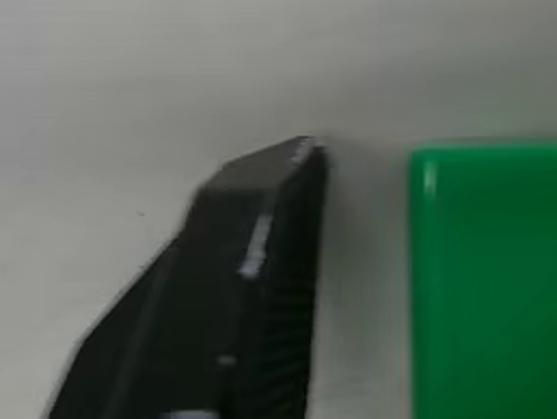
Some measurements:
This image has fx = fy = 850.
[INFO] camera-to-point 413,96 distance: 9.3 centimeters.
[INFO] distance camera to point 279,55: 9.7 centimeters.
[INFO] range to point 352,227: 9.4 centimeters.
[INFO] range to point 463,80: 9.2 centimeters.
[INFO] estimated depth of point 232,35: 9.8 centimeters.
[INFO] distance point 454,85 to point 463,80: 0.1 centimeters.
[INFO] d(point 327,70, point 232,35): 1.2 centimeters.
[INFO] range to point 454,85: 9.2 centimeters.
